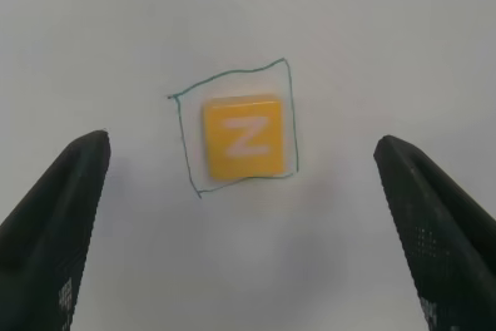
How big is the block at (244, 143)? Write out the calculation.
Real span ≈ 3.4 cm
Opposite edges: (241, 97), (247, 176)
Apparent span = √((247 − 241)² + (176 − 97)²) = 79 px
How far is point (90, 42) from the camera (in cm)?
15.8
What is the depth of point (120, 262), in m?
0.19
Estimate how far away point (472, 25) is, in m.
0.16
